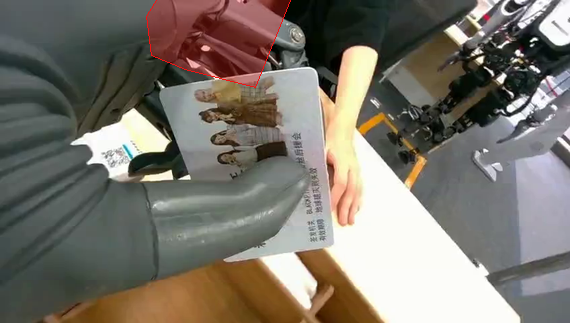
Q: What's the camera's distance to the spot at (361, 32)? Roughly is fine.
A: 61 cm
